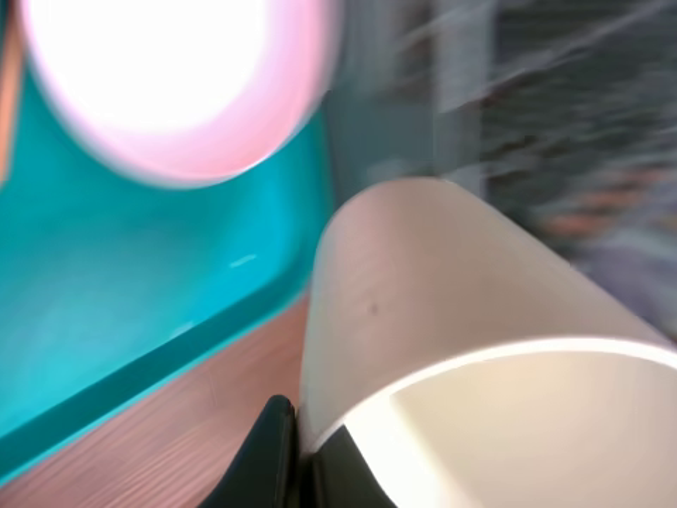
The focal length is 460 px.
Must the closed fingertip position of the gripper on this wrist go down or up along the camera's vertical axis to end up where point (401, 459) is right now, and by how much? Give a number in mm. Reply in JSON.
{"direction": "down", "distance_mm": 23}

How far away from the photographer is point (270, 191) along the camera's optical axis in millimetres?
267

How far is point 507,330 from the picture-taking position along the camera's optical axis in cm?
7.5

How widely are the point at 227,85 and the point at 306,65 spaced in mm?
40

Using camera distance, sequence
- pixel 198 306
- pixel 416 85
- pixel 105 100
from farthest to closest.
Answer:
1. pixel 198 306
2. pixel 416 85
3. pixel 105 100

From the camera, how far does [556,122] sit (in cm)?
39.9

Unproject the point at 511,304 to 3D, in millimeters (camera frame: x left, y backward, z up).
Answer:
(-30, -82, -9)

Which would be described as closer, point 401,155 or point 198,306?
point 401,155

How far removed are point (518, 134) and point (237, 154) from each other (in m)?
0.271

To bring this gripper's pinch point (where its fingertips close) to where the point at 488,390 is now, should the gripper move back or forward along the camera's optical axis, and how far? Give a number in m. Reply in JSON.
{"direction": "forward", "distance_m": 0.037}

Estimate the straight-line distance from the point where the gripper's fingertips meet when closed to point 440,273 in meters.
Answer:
0.042

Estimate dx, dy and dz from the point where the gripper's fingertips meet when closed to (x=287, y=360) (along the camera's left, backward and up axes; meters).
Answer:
(0.029, -0.236, -0.043)

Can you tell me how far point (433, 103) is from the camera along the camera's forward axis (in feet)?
0.689

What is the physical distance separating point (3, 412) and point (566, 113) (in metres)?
0.448

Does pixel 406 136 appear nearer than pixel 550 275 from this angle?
No

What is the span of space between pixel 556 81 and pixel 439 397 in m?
0.341

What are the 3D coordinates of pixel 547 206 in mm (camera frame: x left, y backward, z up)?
(-180, -410, 41)

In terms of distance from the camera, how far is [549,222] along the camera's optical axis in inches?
16.37

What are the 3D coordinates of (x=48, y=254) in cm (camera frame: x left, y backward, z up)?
(13.2, -19.8, 0.0)

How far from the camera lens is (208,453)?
1.027 ft

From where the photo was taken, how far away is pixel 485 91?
0.352m

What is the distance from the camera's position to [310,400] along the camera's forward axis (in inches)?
3.29

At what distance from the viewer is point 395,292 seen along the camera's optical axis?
94mm

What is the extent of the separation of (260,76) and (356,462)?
0.191 meters

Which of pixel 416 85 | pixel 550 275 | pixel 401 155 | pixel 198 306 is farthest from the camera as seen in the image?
pixel 198 306

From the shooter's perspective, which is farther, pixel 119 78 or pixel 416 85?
pixel 416 85

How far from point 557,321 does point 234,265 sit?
21.6 cm
